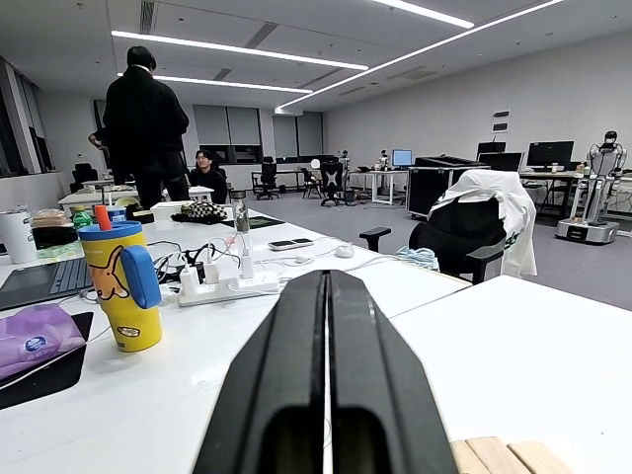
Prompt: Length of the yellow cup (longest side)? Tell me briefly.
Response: Roughly 20.4 centimetres at its longest.

